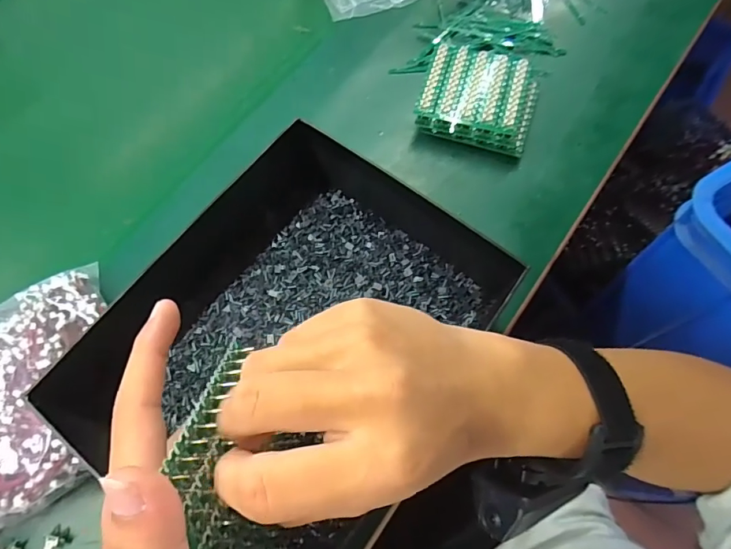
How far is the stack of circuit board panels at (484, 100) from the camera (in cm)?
40.8
